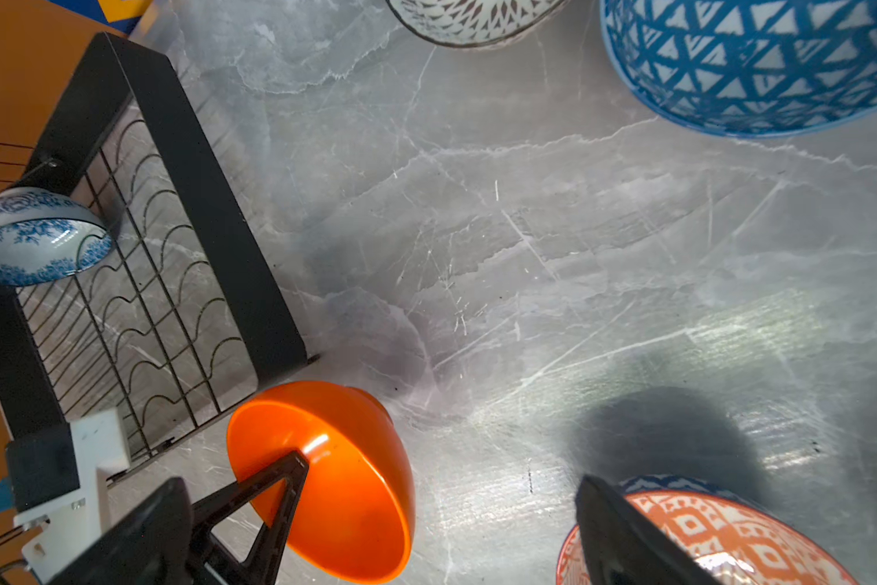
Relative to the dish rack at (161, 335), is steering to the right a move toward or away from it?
away from
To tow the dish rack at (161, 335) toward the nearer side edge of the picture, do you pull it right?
no
